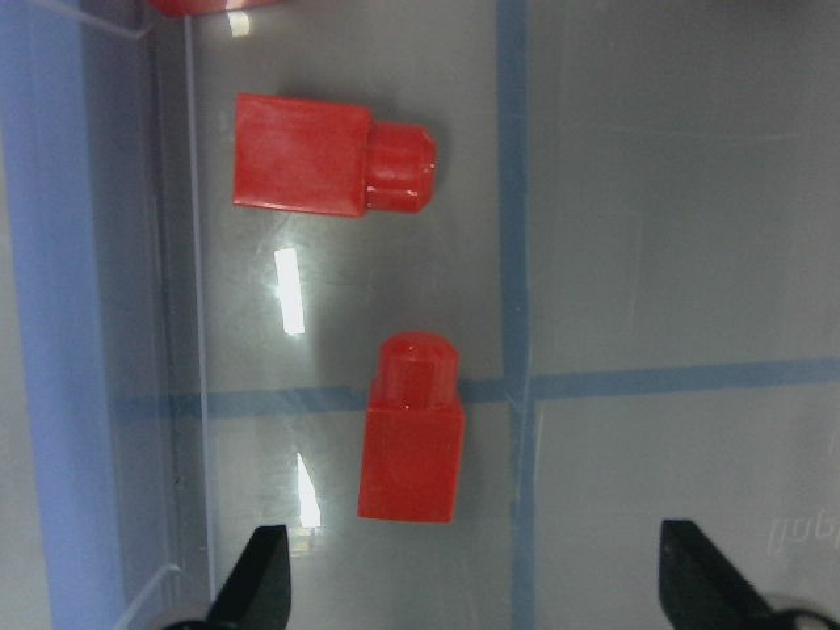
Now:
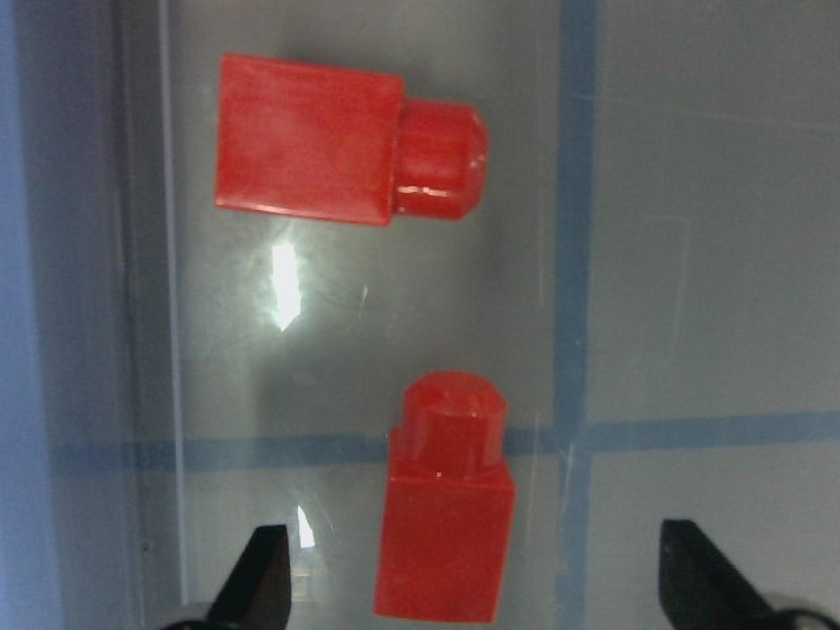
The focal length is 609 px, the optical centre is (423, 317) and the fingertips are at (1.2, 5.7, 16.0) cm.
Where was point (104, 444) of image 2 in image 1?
[146, 396]
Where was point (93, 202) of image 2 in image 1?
[137, 204]
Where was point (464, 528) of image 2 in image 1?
[425, 447]
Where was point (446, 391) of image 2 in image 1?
[412, 345]
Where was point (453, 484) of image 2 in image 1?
[416, 413]
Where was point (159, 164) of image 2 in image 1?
[187, 174]
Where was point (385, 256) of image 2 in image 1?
[363, 242]
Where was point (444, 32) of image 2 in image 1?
[405, 69]
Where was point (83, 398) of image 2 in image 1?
[131, 357]
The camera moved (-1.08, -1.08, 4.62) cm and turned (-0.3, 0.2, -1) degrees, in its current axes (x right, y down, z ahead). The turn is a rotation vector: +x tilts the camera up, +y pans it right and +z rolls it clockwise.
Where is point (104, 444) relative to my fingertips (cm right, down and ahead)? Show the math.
In image 1: (146, 396)
Lens distortion: small
With the camera's turn undone = (146, 396) rotated by (0.3, -0.2, 1) degrees = (142, 388)
Parallax in y = 388 - 444 = -56 px
Pixels from centre = 388 - 317 = 71 px
Depth = (focal length * move down - pixels from centre * move ahead) / parallax = (609 * (-1.08) - 71 * 4.62) / (-56) = (-657.72 - 328.02) / (-56) = -985.74 / (-56) = 17.6 cm
Right of the camera = (x - centre x) * depth / focal length = (104 - 423) * 17.6 / 609 = -9.2 cm
Down from the camera = (y - centre y) * depth / focal length = (444 - 317) * 17.6 / 609 = 3.7 cm
From the fingertips = (right, down, depth) - fingertips = (-9.2, 3.7, 17.6) - (1.2, 5.7, 16.0) = (-10.4, -2.0, 1.6) cm
If I closed now, would that point be between the fingertips? no
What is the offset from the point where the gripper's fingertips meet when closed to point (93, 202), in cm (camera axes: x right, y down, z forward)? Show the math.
In image 1: (137, 204)
Lens distortion: small
With the camera's turn undone = (137, 204) rotated by (0.3, -0.2, 1) degrees = (136, 196)
Parallax in x = 136 - 93 = 43 px
Pixels from centre = 136 - 423 = -287 px
Depth = (focal length * move right - pixels from centre * move ahead) / parallax = (609 * (-1.08) - (-287) * 4.62) / 43 = (-657.72 - (-1325.94)) / 43 = 668.22 / 43 = 15.5 cm
Right of the camera = (x - centre x) * depth / focal length = (93 - 423) * 15.5 / 609 = -8.4 cm
Down from the camera = (y - centre y) * depth / focal length = (202 - 317) * 15.5 / 609 = -2.9 cm
From the fingertips = (right, down, depth) - fingertips = (-8.4, -2.9, 15.5) - (1.2, 5.7, 16.0) = (-9.6, -8.6, -0.5) cm
If I closed now, would that point be between the fingertips? no
